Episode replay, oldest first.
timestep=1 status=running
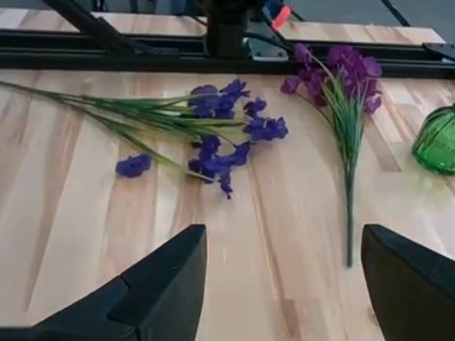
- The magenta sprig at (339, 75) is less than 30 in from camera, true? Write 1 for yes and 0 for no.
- 1
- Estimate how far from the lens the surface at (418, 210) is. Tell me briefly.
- It's roughly 15.4 in from the lens.
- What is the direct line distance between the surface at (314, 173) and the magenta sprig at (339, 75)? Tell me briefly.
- Just about 6.2 in.
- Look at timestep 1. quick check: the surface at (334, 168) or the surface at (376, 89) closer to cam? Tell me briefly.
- It looks like the surface at (334, 168) is nearer.
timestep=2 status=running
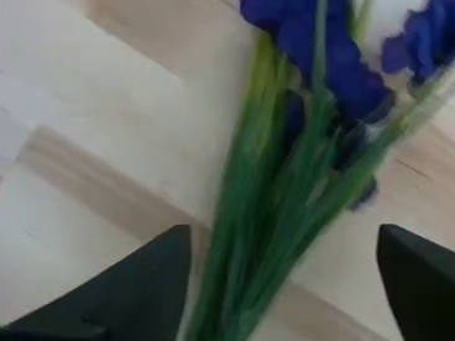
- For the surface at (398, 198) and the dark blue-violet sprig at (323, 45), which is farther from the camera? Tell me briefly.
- The surface at (398, 198) is the more distant one.
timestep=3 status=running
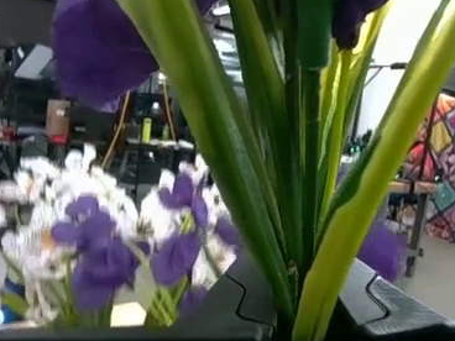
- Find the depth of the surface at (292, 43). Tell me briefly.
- The surface at (292, 43) sits about 2.9 in away.
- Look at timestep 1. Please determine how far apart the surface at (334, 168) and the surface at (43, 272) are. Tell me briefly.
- Just about 11.5 in.
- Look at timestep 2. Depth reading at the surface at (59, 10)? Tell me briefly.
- Looks like 6.6 in.
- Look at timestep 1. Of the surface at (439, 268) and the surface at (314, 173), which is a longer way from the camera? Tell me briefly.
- I think the surface at (314, 173).
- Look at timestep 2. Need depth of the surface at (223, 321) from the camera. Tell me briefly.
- Depth: 5.9 in.
